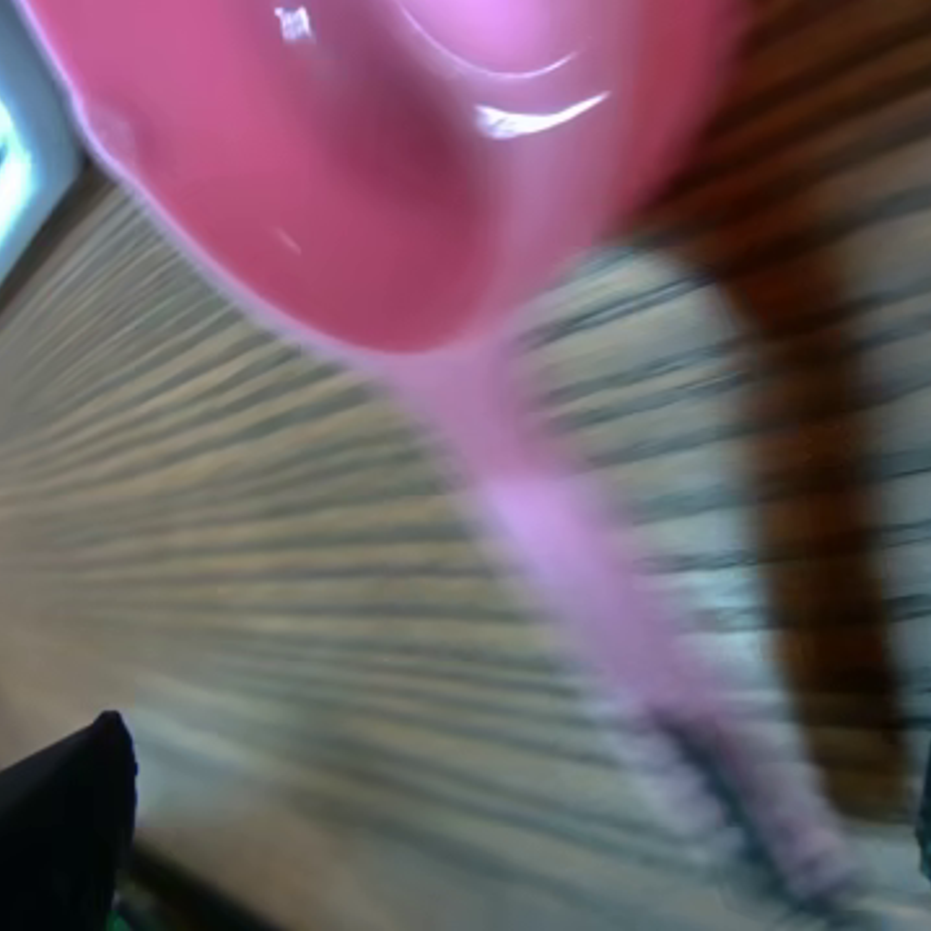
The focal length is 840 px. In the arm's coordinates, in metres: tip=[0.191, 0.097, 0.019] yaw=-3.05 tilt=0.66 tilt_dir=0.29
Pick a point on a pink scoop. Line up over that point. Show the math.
Pink scoop: pixel (385, 151)
Going straight down, the gripper lands at: (686, 614)
Offset right in the picture ≈ -0.045 m
Offset up in the picture ≈ 0.057 m
Picture right, in the arm's axes = (cos(yaw), sin(yaw)) = (cos(-3.05), sin(-3.05)) = (-0.996, -0.091)
Picture up, in the arm's axes = (-sin(yaw), cos(yaw)) = (0.091, -0.996)
Move = offset right · picture right + offset up · picture up = -0.045 · (-0.996, -0.091) + 0.057 · (0.091, -0.996) = (0.050, -0.053) m
New position = tip + move = (0.191, 0.097) + (0.050, -0.053) = (0.241, 0.044) m
Distance to move = √(0.050² + (-0.053)²) = 0.073 m
Lined up to begin with (within 0.02 m)? 0.073 ≥ 0.02, so no
